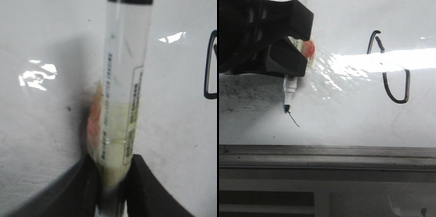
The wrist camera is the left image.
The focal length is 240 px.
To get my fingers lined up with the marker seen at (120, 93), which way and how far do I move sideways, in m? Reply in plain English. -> Measured left/right from the fingertips, the marker seen at (120, 93) sits 0.003 metres to the right.
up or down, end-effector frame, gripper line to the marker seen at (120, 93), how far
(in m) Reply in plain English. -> To line the gripper up with the marker seen at (120, 93) in its own frame, it must move 0.044 metres up.
